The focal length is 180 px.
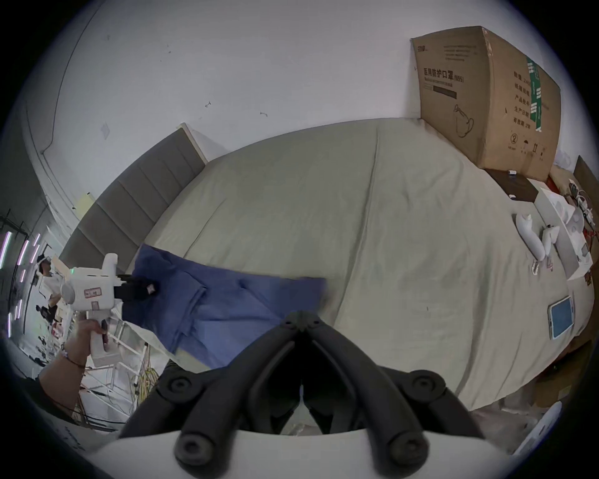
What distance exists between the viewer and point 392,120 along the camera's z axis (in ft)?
2.356

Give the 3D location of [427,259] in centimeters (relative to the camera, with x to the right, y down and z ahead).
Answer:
(22.3, 3.4, 25.6)

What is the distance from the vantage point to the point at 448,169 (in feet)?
1.244

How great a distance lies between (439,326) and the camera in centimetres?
18.6

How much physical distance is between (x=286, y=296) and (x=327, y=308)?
73 mm

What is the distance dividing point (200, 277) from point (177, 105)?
50.84 inches

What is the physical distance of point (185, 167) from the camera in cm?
97.5

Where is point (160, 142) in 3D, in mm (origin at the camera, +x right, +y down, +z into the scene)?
(-871, -611, 771)

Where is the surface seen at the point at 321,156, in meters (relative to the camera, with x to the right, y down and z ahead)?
(0.081, -0.304, 0.599)

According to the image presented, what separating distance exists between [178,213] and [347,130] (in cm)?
89.2

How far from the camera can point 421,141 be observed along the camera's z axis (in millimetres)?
514

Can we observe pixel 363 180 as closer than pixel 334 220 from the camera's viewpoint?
No

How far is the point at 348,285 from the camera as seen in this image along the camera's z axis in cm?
27.7

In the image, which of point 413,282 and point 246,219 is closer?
point 413,282

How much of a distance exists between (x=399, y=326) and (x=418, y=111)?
112.7 centimetres

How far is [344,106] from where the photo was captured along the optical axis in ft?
2.585

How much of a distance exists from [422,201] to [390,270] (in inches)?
7.94

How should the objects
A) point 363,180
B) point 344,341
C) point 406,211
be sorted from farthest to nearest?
point 363,180
point 406,211
point 344,341

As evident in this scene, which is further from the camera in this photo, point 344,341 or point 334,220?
point 334,220

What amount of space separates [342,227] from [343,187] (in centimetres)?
14.2

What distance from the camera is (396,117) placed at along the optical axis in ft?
2.483

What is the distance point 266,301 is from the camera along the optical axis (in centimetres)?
29.7

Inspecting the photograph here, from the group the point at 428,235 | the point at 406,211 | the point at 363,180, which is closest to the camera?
the point at 428,235
